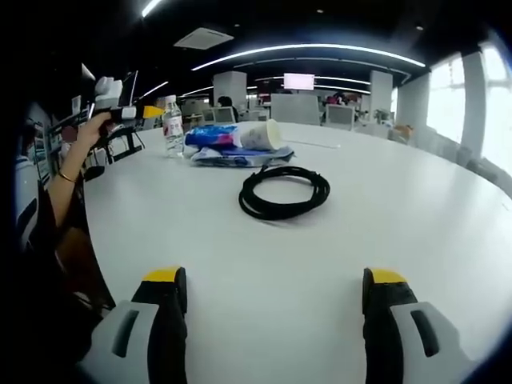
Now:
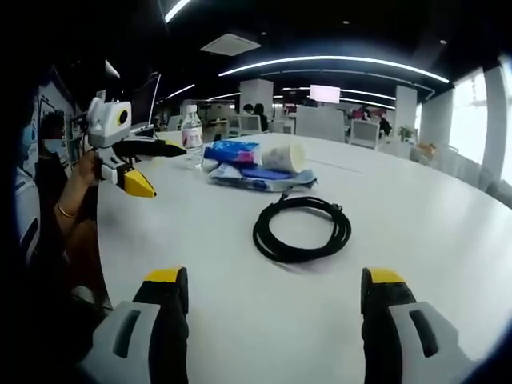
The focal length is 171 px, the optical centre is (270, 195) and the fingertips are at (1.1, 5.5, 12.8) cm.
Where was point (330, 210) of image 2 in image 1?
[309, 175]
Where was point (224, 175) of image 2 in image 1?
[206, 156]
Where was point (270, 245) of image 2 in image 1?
[255, 205]
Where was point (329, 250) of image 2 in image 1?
[312, 205]
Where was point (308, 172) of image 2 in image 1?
[285, 148]
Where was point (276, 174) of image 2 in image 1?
[255, 152]
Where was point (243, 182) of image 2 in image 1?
[225, 160]
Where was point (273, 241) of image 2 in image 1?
[258, 201]
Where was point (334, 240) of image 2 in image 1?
[315, 197]
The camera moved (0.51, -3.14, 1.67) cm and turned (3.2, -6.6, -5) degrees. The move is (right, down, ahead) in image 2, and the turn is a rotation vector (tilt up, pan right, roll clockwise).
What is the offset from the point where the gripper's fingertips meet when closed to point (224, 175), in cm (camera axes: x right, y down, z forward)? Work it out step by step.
Same point in image 1: (206, 156)
Lens distortion: too large to triangulate
Depth ≈ 34.4 cm
Right of the camera ≈ -9.6 cm
Down from the camera ≈ -4.2 cm
Offset = (right, down, depth) - fingertips = (-9.6, -4.2, 34.4) - (1.1, 5.5, 12.8) = (-10.7, -9.7, 21.6) cm
If I closed now, would that point be between the fingertips? no
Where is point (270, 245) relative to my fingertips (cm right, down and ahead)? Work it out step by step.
Same point in image 1: (255, 205)
Lens distortion: small
Without the rotation = (255, 205) rotated by (-3.2, 6.6, 5) degrees = (273, 214)
Disparity in y = 214 - 245 = -31 px
Pixels from centre = 214 - 195 = 19 px
Depth = (focal length × move down - pixels from centre × move ahead) / disparity = (171 × (-3.14) - 19 × 1.67) / (-31) = (-536.94 - 31.73) / (-31) = -568.67 / (-31) = 18.3 cm
Right of the camera = (x - centre x) × depth / focal length = (270 - 270) × 18.3 / 171 = 0.0 cm
Down from the camera = (y - centre y) × depth / focal length = (245 - 195) × 18.3 / 171 = 5.4 cm
Offset = (right, down, depth) - fingertips = (0.0, 5.4, 18.3) - (1.1, 5.5, 12.8) = (-1.1, -0.1, 5.5) cm
If I closed now, would that point be between the fingertips? no
